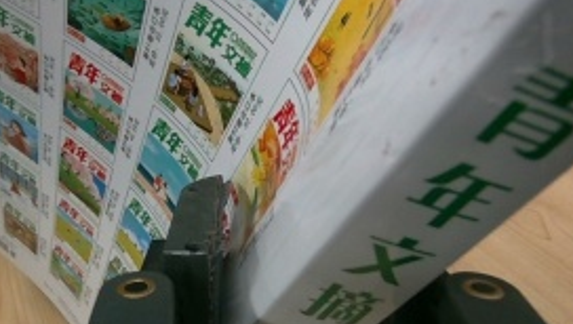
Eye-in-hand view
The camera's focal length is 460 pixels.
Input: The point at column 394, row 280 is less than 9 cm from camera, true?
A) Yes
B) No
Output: A
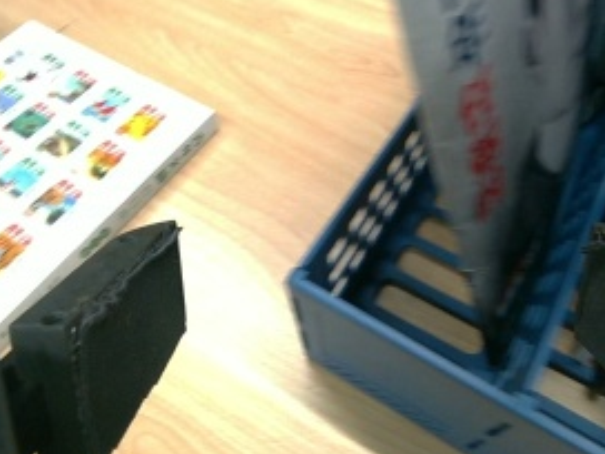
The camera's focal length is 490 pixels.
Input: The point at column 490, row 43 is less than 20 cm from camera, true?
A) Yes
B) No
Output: A
